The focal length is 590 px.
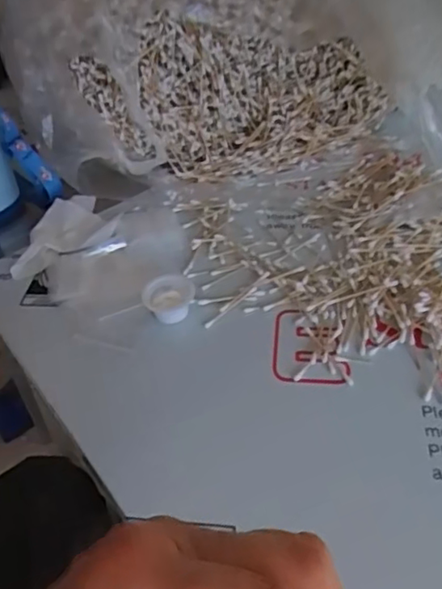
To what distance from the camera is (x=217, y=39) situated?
2.506 ft

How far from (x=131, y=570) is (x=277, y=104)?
75.1 cm

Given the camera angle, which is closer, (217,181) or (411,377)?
(411,377)

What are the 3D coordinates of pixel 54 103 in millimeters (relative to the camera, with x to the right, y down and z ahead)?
(-226, -260, 783)

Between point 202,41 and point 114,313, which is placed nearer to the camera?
point 114,313

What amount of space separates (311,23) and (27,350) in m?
0.59

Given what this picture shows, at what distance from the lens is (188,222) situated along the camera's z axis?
0.72m

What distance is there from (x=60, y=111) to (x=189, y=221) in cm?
25.0

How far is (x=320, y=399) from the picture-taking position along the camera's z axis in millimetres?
533

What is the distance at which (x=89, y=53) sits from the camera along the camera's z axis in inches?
29.25

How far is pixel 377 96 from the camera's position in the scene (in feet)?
2.65

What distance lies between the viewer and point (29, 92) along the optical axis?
0.74 m

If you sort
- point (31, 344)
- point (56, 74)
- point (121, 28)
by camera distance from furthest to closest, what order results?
point (56, 74)
point (121, 28)
point (31, 344)

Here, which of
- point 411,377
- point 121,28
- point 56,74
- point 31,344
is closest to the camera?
point 411,377

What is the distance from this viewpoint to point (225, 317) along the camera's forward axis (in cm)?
61.3

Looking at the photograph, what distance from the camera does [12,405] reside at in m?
1.01

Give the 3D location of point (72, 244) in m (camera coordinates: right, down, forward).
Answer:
(-0.181, -0.061, 0.714)

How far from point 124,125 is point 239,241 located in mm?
225

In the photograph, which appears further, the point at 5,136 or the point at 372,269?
the point at 5,136

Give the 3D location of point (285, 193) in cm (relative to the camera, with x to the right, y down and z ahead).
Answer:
(8.3, -13.1, 76.0)

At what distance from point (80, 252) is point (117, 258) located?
0.179 ft

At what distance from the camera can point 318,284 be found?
0.62 metres

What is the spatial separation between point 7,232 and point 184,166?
9.97 inches
